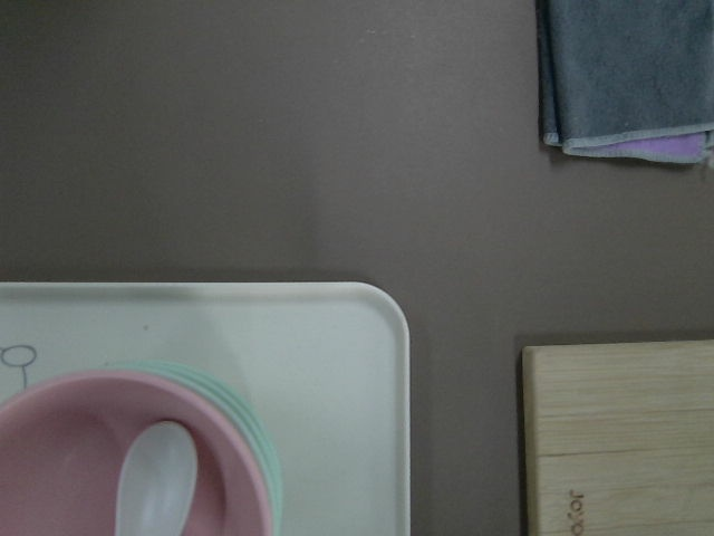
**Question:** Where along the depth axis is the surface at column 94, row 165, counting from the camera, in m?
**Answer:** About 0.311 m.

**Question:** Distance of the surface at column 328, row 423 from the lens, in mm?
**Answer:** Around 312 mm.

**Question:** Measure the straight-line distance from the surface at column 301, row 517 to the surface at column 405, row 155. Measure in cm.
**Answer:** About 23.1 cm.

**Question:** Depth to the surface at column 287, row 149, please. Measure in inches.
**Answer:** That's 12.8 in.

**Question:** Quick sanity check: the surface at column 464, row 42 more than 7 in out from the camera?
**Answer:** Yes.

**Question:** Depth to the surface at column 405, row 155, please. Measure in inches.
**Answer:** 13.1 in, roughly.

